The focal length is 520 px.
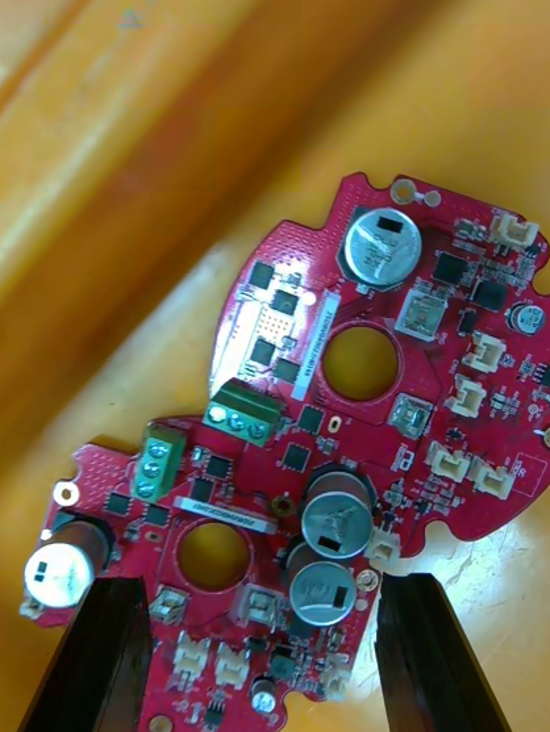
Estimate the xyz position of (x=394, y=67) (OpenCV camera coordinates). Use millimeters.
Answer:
(28, -71, 119)

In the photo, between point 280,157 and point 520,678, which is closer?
point 280,157

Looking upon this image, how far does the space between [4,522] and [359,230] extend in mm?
125

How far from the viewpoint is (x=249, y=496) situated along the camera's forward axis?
0.456ft

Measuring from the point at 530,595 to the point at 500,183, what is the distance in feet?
0.38

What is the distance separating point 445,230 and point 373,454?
58 millimetres

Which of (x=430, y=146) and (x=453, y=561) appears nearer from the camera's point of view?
(x=430, y=146)

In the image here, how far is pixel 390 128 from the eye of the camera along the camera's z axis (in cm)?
12.2

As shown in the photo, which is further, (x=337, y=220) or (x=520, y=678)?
(x=520, y=678)

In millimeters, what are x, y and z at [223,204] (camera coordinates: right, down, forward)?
(-13, -40, 126)

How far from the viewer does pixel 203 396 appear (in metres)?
0.14

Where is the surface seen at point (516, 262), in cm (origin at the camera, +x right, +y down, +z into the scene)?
(5.7, -2.4, 12.1)

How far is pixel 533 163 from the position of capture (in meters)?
0.12

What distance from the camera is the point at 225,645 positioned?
143 mm

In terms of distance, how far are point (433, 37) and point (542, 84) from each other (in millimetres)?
29

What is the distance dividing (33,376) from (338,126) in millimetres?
96

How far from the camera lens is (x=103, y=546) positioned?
0.442ft

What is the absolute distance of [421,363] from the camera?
128mm

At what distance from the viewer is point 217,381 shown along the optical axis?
13.3cm

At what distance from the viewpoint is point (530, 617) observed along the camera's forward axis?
0.15 metres
